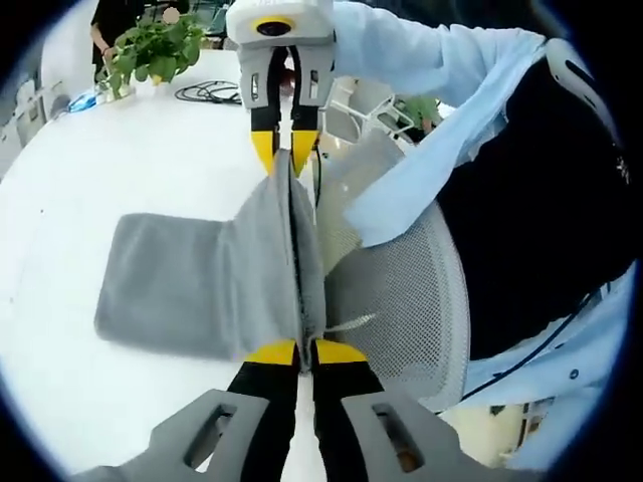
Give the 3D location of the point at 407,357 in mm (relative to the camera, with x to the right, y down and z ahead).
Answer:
(105, 126, 199)

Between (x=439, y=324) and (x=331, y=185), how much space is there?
1.000ft

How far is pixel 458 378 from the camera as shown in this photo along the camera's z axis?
13.9 centimetres

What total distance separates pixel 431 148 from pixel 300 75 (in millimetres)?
192

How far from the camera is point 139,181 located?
0.281m

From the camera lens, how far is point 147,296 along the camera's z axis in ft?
0.641

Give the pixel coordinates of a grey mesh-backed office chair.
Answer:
[402, 291]

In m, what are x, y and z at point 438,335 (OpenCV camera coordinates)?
(0.134, 0.097, 0.186)

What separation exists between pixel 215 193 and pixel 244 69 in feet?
0.776

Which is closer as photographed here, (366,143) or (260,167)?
(366,143)

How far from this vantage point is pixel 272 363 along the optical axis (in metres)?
0.084

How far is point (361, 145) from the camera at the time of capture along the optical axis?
0.359 m

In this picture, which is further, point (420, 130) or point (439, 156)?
point (420, 130)

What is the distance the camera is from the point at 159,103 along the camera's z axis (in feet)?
1.374

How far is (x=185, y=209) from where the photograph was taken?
0.293 m

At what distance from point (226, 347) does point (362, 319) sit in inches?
6.93

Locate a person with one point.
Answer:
[114,23]

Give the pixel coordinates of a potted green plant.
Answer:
[151, 48]

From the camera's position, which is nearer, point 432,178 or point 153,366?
point 153,366

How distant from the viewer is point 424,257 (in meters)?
0.248

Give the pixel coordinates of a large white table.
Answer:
(121,141)
